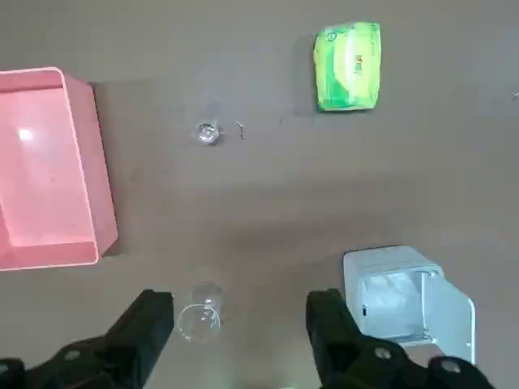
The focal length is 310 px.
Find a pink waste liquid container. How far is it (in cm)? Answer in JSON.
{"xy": [51, 170], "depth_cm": 59.9}
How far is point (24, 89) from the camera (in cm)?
56.4
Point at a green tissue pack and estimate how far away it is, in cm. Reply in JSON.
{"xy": [348, 66], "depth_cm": 50.9}
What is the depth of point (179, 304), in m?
0.662
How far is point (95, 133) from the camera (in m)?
0.560
